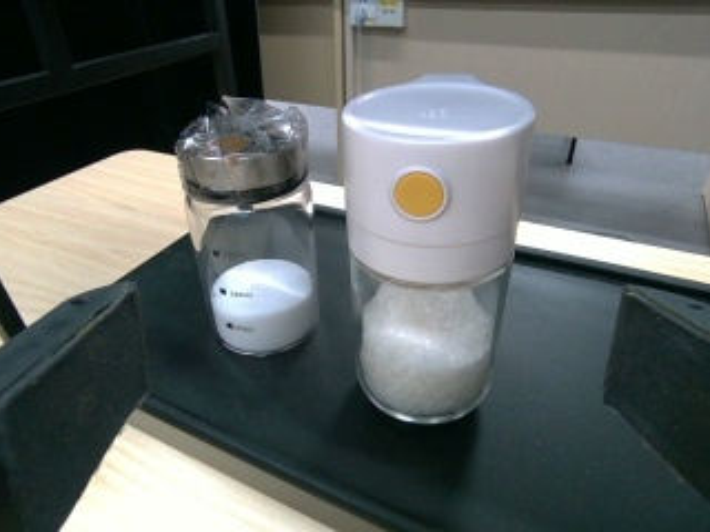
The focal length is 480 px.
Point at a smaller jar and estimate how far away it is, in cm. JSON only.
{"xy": [249, 240], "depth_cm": 20.6}
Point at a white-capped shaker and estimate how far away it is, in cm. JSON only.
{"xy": [435, 244], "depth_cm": 14.6}
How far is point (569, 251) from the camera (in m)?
0.330
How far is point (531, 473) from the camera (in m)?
0.188
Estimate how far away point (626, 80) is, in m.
1.229
